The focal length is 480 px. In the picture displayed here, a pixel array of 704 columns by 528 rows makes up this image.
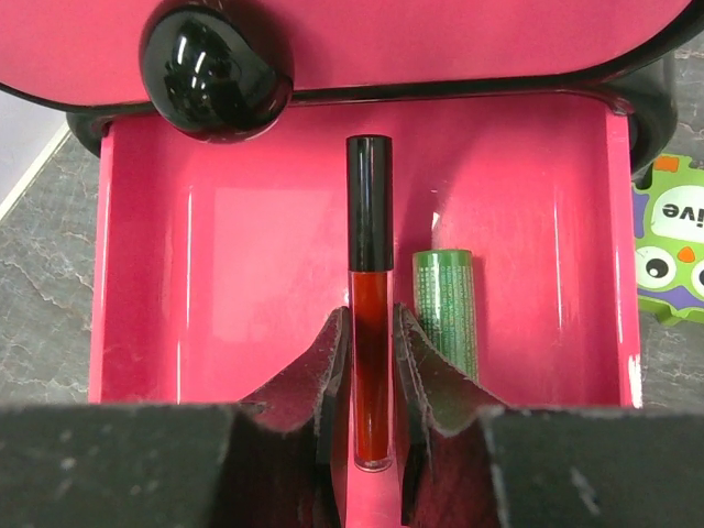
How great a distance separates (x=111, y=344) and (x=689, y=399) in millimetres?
221

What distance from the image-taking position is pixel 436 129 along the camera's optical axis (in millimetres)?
165

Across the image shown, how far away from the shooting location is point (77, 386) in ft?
0.913

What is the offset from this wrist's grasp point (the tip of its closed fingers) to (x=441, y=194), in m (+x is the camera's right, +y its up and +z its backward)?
(0.024, 0.041, -0.013)

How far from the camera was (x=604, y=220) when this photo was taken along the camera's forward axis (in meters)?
0.123

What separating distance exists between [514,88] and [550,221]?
53 mm

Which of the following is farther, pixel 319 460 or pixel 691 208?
pixel 691 208

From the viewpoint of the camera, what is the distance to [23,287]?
0.316 meters

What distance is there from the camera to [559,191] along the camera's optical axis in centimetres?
14.7

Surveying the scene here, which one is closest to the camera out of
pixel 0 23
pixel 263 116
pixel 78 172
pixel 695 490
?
pixel 695 490

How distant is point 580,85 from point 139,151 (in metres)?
0.153

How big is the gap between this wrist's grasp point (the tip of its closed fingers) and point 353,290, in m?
0.016

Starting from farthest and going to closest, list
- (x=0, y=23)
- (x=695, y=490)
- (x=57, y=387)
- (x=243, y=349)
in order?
(x=57, y=387)
(x=243, y=349)
(x=0, y=23)
(x=695, y=490)

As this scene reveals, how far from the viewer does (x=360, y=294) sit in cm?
13.7

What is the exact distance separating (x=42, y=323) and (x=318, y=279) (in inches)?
8.71

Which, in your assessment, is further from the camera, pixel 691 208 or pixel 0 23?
pixel 691 208

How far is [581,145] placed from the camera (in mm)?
135

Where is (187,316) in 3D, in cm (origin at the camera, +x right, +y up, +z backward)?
(-6.4, -2.1, -19.1)

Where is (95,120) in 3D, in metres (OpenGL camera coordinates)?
(-0.087, 0.049, -0.165)

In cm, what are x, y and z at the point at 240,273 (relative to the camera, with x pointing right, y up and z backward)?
(-4.3, -0.4, -18.6)

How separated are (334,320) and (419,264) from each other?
0.035 metres

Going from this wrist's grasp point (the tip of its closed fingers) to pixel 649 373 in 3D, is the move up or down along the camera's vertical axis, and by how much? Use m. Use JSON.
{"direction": "down", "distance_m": 0.028}

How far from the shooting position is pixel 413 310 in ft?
0.529

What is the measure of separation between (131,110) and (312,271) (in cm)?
7.8

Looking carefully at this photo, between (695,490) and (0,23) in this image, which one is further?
(0,23)

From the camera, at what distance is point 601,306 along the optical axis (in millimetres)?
126

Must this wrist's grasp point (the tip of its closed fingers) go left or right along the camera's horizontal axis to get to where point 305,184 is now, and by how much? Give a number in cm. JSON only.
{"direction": "left", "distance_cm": 2.4}
